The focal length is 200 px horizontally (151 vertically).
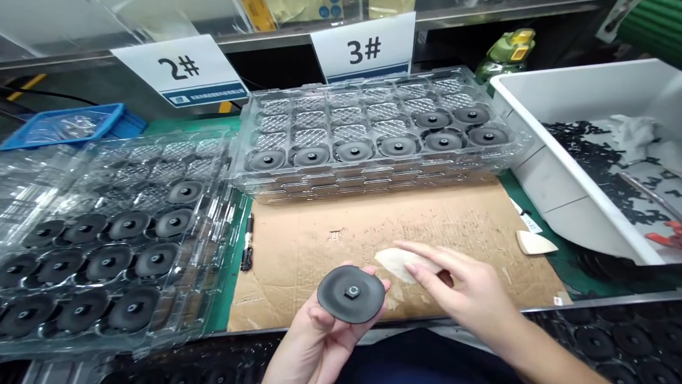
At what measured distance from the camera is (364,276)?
192mm

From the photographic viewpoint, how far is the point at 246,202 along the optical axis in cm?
43.2

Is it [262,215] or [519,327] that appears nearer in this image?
[519,327]

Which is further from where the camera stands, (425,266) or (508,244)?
(508,244)

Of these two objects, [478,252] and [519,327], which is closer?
[519,327]

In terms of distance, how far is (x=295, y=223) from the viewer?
385mm

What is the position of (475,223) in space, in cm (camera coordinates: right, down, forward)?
(23.9, 7.2, 32.6)

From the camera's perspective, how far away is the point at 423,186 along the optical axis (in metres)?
0.386

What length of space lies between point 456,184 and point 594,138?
33.6 cm

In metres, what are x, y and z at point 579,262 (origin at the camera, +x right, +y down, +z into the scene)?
(0.365, 0.141, 0.260)

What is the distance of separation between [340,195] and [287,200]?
105 millimetres

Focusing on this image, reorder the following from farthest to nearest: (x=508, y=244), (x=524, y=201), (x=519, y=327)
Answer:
(x=524, y=201), (x=508, y=244), (x=519, y=327)

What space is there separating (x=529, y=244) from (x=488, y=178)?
17.2 centimetres

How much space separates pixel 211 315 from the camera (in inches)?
11.76

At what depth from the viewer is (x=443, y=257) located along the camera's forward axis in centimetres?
16.7

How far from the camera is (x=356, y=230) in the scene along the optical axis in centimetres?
35.4

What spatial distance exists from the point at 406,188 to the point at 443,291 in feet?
0.895

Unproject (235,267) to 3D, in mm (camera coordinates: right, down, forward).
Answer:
(-184, 178, 359)

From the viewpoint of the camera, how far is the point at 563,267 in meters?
0.269

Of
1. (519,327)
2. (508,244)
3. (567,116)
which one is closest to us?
(519,327)

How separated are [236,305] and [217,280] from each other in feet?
0.196

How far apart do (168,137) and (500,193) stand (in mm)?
712

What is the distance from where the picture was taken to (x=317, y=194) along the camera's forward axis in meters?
0.391
